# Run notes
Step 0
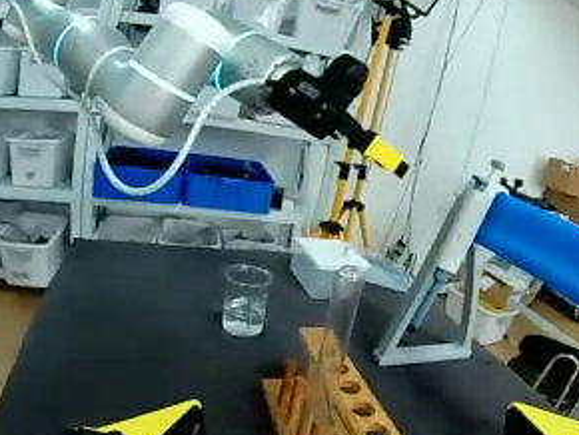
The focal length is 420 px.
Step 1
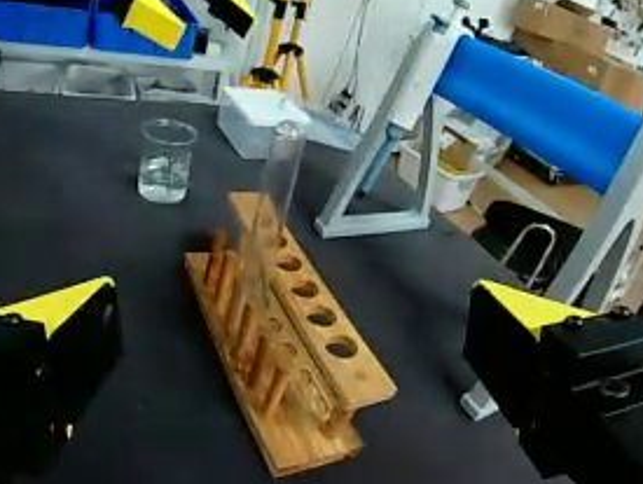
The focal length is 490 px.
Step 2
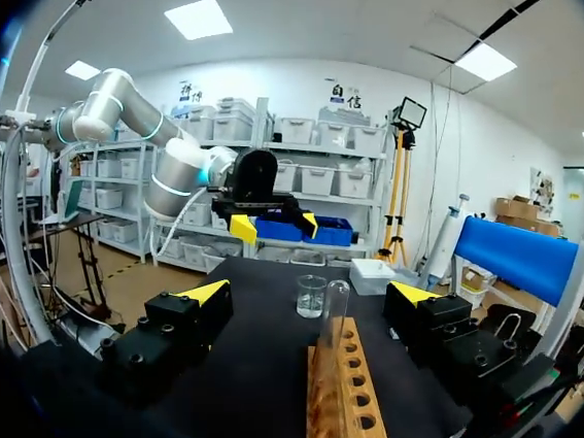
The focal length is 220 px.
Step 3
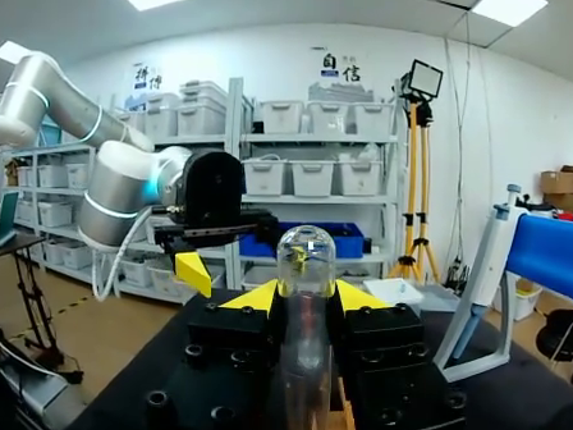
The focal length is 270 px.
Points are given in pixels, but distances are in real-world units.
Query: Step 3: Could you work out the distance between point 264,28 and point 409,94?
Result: 1.67 m
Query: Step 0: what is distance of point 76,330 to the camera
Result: 0.50 m
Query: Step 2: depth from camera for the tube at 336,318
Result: 0.17 m
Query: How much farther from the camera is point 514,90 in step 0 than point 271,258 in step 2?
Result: 0.79 m
